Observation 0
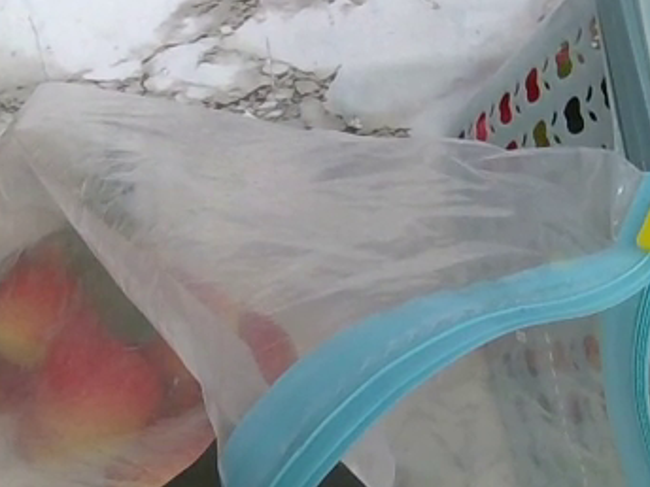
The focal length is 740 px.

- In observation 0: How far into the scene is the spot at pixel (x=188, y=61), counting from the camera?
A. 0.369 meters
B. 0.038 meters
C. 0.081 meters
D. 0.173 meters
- A
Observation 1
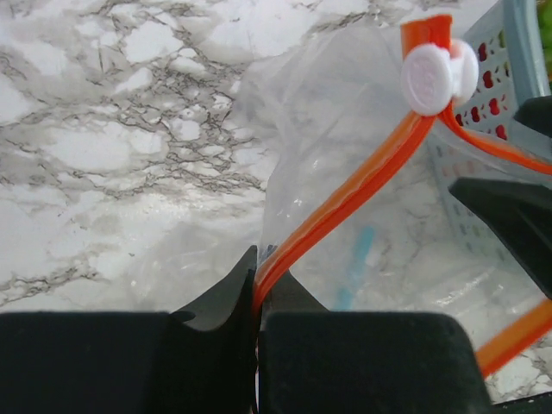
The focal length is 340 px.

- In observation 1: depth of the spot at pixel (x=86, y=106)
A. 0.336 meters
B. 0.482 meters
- A
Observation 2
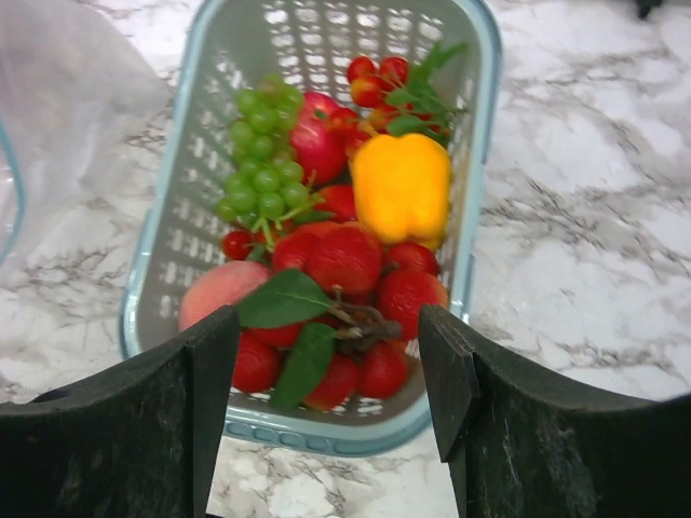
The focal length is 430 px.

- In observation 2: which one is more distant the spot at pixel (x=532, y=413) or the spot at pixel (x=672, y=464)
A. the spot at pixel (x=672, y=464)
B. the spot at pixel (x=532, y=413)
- B
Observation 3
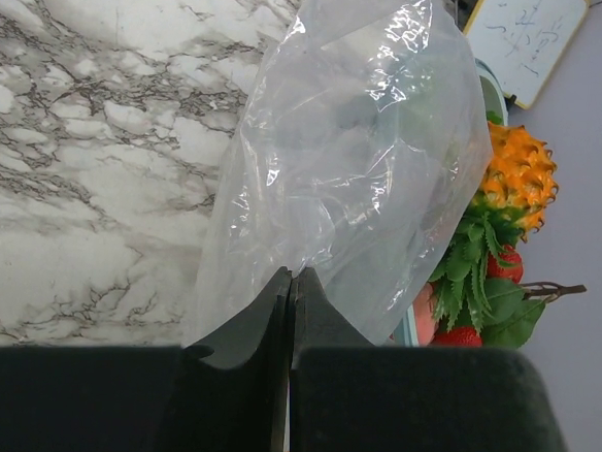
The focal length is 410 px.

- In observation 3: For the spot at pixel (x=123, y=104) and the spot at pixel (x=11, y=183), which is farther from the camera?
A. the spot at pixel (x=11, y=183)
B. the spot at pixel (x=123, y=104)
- B
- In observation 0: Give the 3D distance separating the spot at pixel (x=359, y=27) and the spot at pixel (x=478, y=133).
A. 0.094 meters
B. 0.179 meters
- A
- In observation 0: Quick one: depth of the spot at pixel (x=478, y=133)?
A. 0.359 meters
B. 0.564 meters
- A
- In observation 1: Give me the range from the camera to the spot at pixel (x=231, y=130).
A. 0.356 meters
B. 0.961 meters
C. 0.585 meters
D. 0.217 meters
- A
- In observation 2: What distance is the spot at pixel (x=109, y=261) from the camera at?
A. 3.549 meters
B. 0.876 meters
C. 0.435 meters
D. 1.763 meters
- C
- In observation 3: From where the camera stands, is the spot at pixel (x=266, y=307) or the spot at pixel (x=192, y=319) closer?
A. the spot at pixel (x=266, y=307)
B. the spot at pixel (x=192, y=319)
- A
